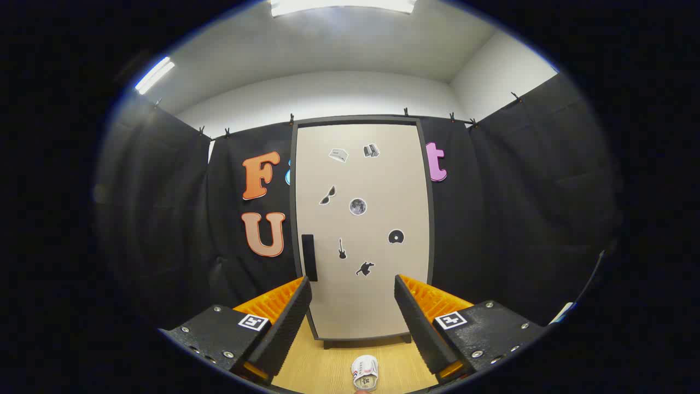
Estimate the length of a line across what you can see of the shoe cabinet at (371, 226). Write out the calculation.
Real span ≈ 35.5 cm
Opposite edges: (297, 230), (433, 224)
Span in pixels = √((433 - 297)² + (230 - 224)²) = 136 px
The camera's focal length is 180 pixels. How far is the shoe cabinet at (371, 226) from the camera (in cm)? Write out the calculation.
Depth = focal length · real span / span in pixels = 180 · 35.5 / 136 = 47.0 cm
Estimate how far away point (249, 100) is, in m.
1.25
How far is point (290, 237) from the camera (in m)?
0.90
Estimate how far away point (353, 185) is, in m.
0.45
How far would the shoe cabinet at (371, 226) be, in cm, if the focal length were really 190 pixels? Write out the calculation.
Depth = focal length · real span / span in pixels = 190 · 35.5 / 136 = 49.6 cm
